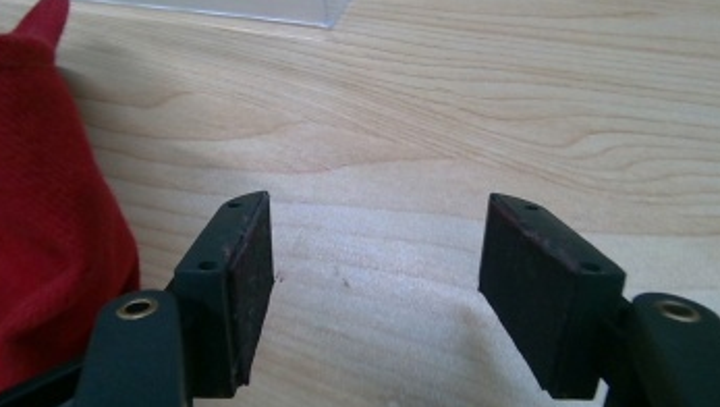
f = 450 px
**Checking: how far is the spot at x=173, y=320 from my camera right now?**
Around 0.062 metres

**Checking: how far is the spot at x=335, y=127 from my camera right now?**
Around 0.167 metres

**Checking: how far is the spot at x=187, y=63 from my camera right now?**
Around 0.195 metres

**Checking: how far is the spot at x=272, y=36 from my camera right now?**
Around 0.200 metres

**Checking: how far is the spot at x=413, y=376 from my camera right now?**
Around 0.116 metres

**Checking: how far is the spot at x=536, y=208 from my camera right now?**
Around 0.094 metres

